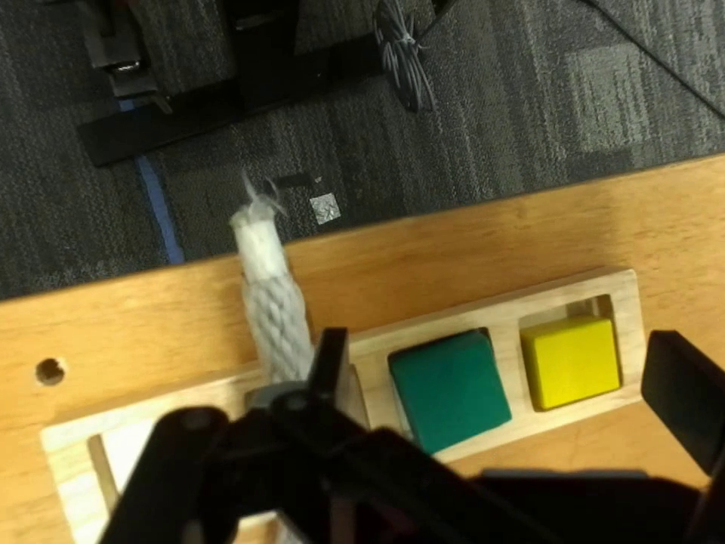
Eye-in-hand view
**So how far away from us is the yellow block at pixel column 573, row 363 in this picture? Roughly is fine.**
20 cm.

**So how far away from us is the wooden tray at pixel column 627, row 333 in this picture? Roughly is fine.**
21 cm.

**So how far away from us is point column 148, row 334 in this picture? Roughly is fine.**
19 cm.

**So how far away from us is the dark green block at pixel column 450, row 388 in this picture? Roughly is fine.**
19 cm.

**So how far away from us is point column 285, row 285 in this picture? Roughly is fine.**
17 cm.

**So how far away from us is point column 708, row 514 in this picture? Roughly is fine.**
7 cm.

